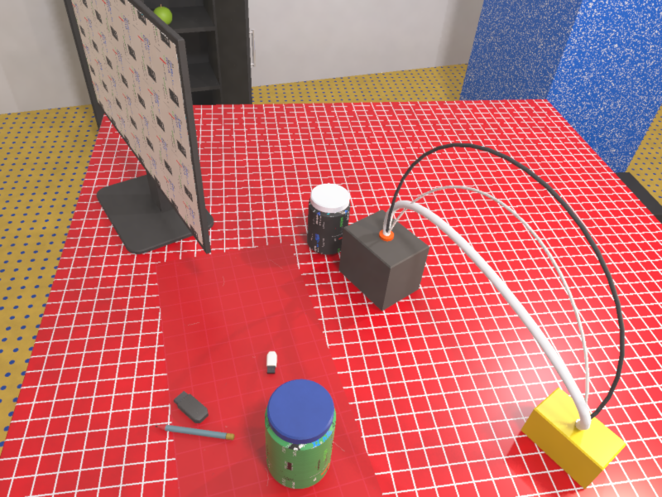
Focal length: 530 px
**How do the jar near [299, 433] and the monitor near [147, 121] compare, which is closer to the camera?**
jar

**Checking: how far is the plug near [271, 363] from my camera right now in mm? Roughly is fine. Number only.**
797

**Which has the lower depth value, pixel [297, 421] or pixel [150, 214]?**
pixel [297, 421]

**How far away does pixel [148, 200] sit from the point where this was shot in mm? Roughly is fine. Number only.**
1056

